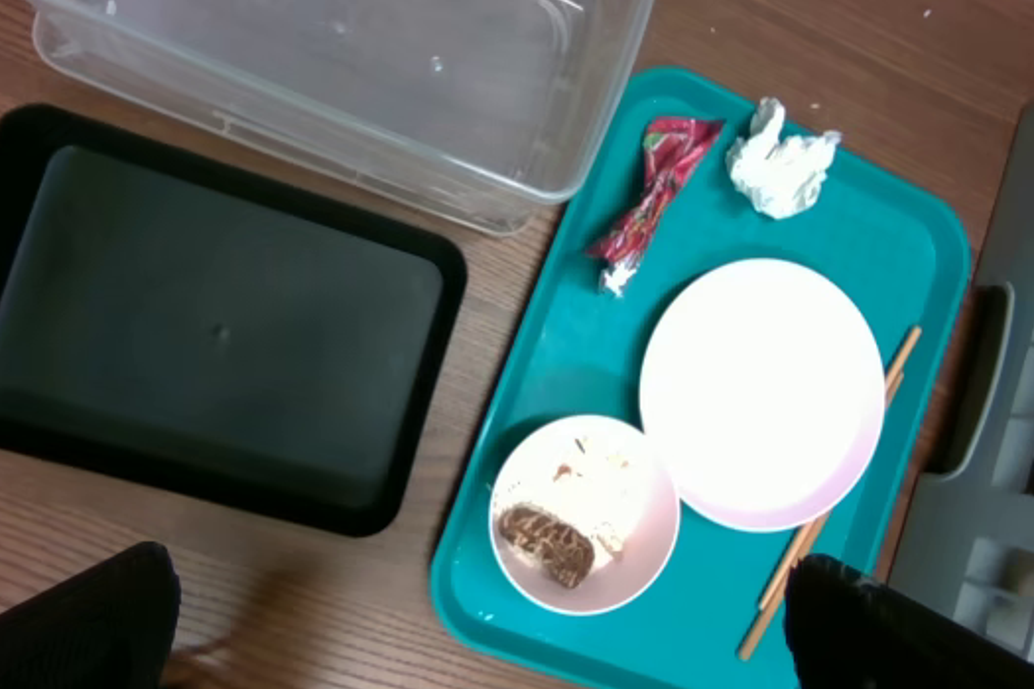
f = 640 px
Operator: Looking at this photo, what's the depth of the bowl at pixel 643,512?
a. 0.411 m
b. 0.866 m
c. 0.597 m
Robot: a.
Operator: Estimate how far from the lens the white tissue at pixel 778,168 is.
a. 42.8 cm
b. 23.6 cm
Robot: a.
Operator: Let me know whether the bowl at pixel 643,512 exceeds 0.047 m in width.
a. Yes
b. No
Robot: a.
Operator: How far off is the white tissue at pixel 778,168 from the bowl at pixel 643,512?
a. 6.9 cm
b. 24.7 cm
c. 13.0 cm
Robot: b.
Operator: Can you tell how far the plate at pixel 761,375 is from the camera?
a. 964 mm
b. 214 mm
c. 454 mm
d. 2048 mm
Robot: c.
